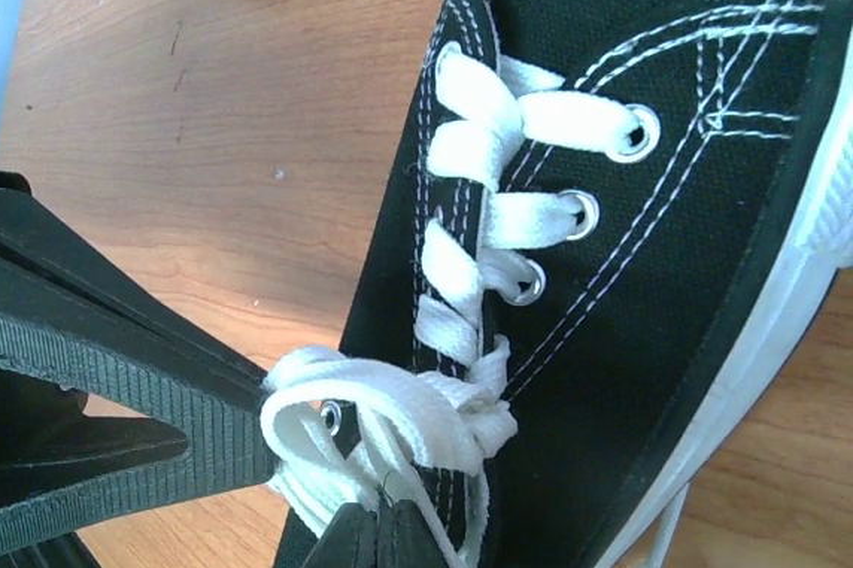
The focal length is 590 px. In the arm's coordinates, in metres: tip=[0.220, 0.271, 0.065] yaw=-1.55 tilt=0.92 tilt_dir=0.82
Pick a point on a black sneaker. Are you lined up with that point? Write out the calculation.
Black sneaker: at (612, 240)
Going straight down, the gripper lands at: (489, 513)
Error right in the image ≈ 0.028 m
Error up in the image ≈ 0.050 m
Image right, in the arm's axes = (cos(yaw), sin(yaw)) = (cos(-1.55), sin(-1.55)) = (0.021, -1.000)
Image up, in the arm's axes = (-sin(yaw), cos(yaw)) = (1.000, 0.021)
Move = error right * image right + error up * image up = 0.028 * (0.021, -1.000) + 0.050 * (1.000, 0.021) = (0.051, -0.027) m
Goal = tip + move = (0.220, 0.271) + (0.051, -0.027) = (0.271, 0.244) m
Distance to move = sqrt(0.051^2 + (-0.027)^2) = 0.058 m
Lined up (within 0.02 m)? 0.058 >= 0.02, so no
